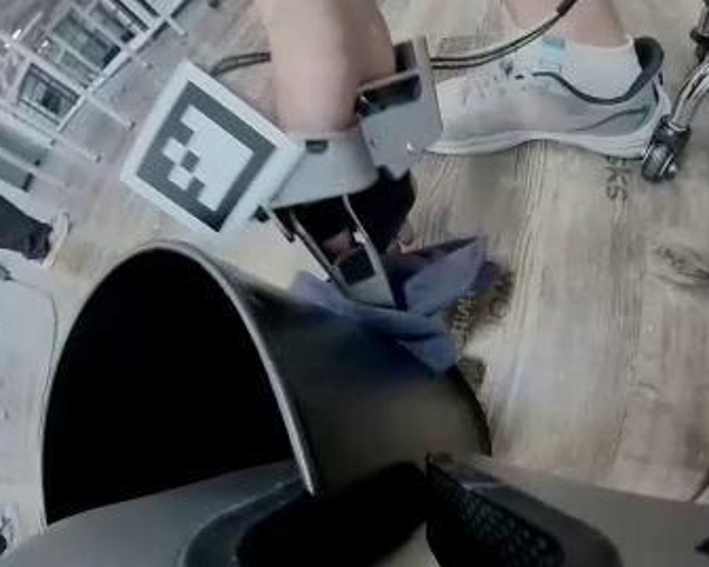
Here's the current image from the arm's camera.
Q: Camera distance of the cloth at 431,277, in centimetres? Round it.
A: Looks like 22 cm.
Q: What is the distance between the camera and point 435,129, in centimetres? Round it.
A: Its depth is about 17 cm.
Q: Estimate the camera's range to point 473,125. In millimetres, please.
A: Maybe 324 mm.
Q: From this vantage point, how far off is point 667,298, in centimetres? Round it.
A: The camera is 21 cm from point 667,298.
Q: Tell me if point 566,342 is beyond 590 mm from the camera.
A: No
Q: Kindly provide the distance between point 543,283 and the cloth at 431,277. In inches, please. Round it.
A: It's about 5 in.
